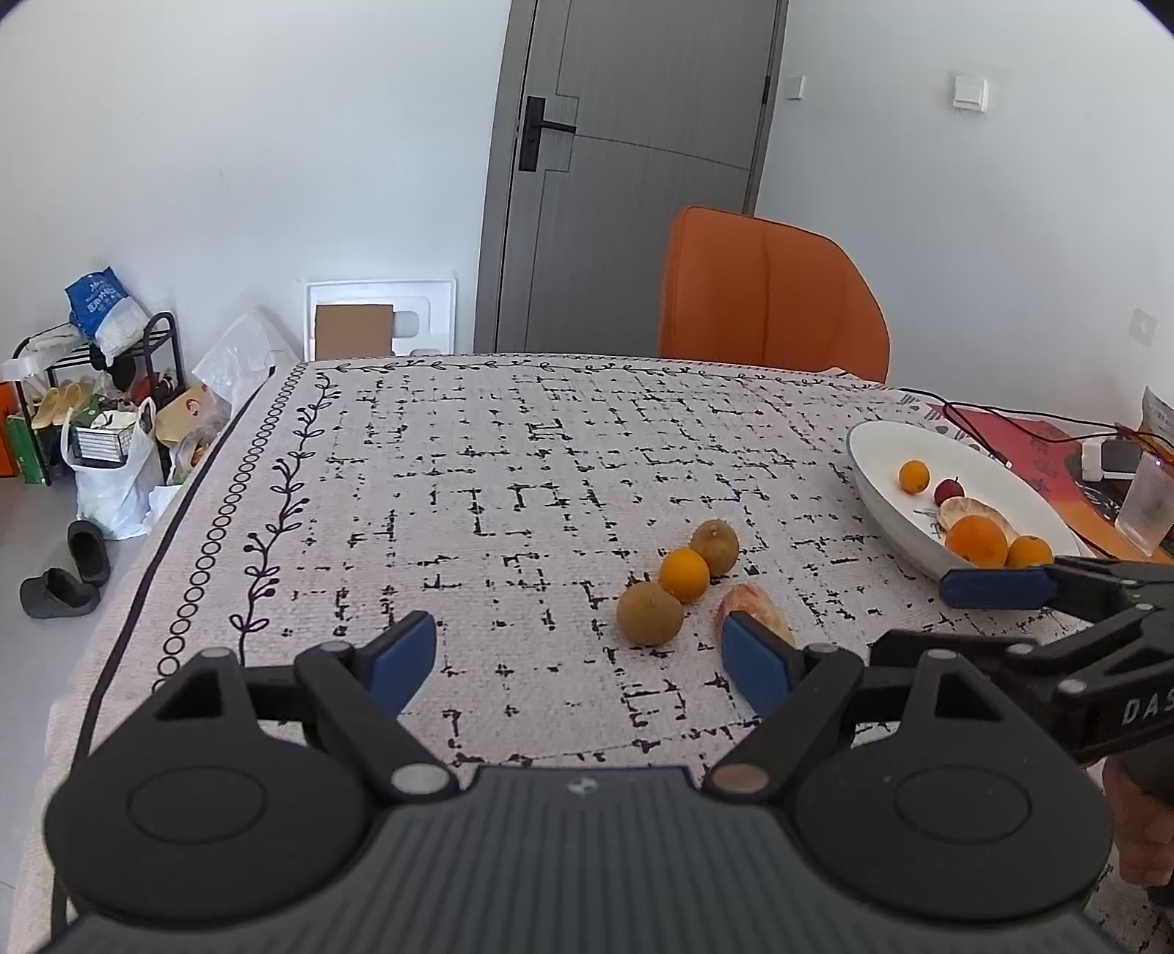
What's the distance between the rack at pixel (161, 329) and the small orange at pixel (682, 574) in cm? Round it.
179 cm
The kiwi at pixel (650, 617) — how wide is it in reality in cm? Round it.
3 cm
